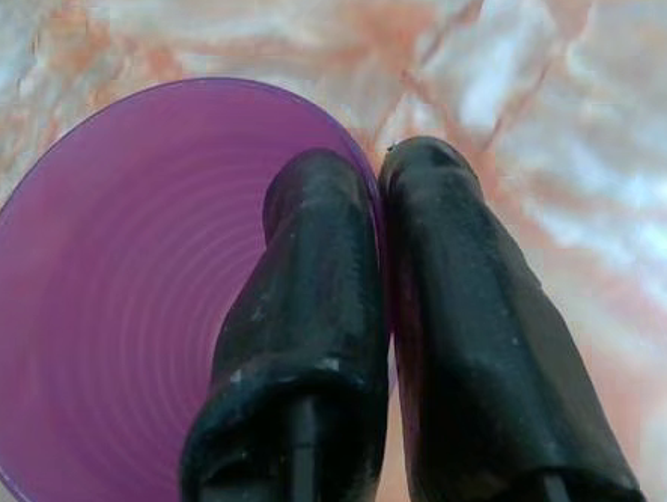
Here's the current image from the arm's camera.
What's the range from the camera to the purple cup near column 110, row 299? Use a full sentence. Answer: The camera depth at the purple cup near column 110, row 299 is 12.1 centimeters.
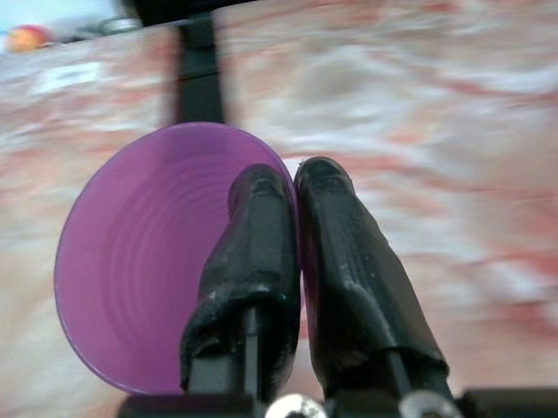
What's the range from the camera to the point at column 318, row 170? Use a full sentence. Answer: The camera depth at the point at column 318, row 170 is 9.0 centimeters.
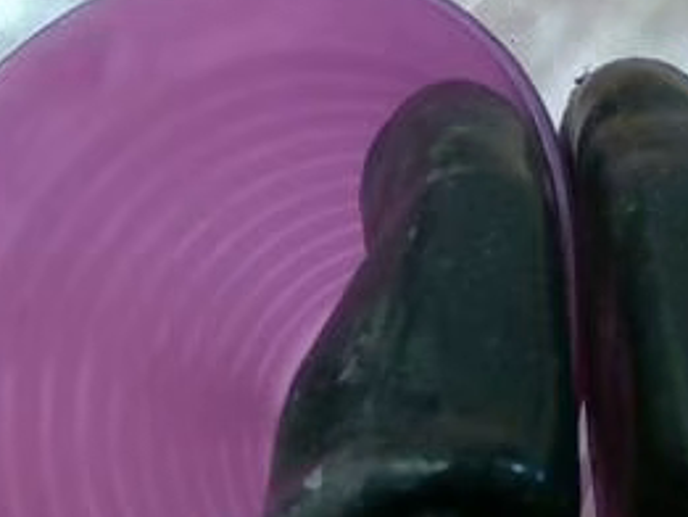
What's the range from the camera to the purple cup near column 117, row 346? Use a full sentence. Answer: The camera depth at the purple cup near column 117, row 346 is 13.1 centimeters.
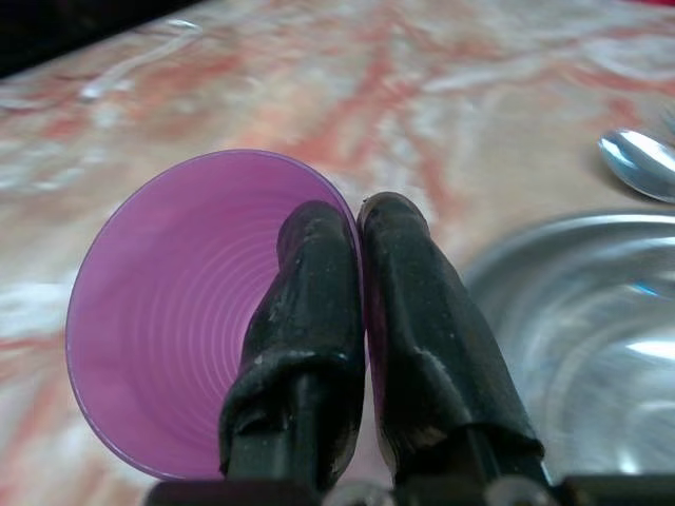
What's the range from the camera to the purple plastic cup near column 170, row 317? Use a full sentence. Answer: The camera depth at the purple plastic cup near column 170, row 317 is 12.3 centimeters.
